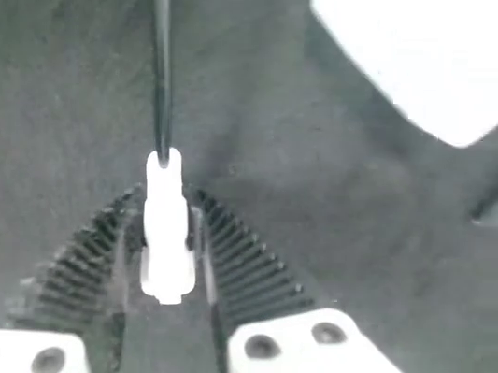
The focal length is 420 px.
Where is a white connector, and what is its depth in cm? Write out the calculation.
Pixel: (166, 258)
Edge pixels: (167, 165), (167, 304)
Size in pixels = 304 - 165 = 139 px
Physical size ≈ 3.9 cm
Depth = focal length * physical size / size in pixels = 420 * 3.9 / 139 = 11.8 cm
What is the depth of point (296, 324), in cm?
7.8
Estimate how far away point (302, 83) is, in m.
0.120
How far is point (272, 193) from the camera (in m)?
0.134
